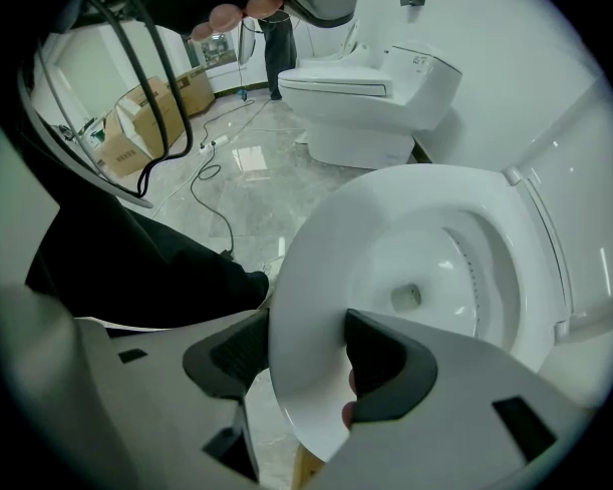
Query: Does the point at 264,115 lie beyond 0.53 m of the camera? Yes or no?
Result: yes
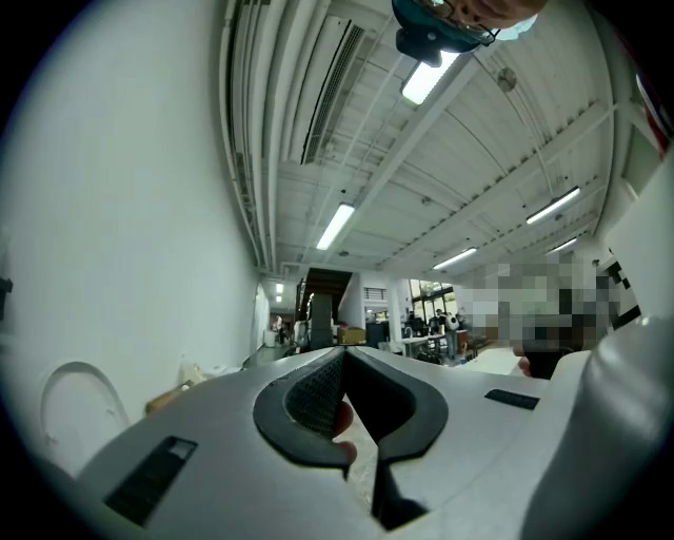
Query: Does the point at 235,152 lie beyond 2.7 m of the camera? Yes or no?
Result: no
